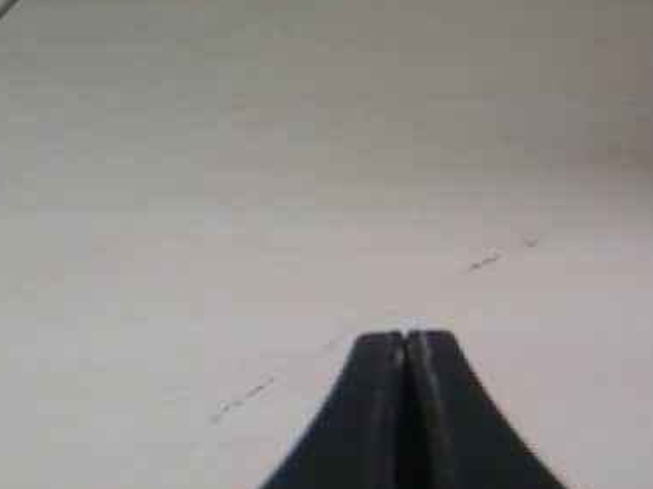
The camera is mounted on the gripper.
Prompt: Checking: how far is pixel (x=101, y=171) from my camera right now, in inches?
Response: Looks like 18.1in.

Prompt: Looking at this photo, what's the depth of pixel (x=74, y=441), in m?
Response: The depth is 0.328m.

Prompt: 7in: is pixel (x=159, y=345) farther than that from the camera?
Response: Yes

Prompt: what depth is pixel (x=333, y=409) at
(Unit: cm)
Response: It's about 9.5cm away.

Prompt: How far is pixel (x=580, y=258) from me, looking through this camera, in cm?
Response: About 36.4cm from the camera.

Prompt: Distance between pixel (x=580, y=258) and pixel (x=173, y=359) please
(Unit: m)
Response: About 0.174m apart.

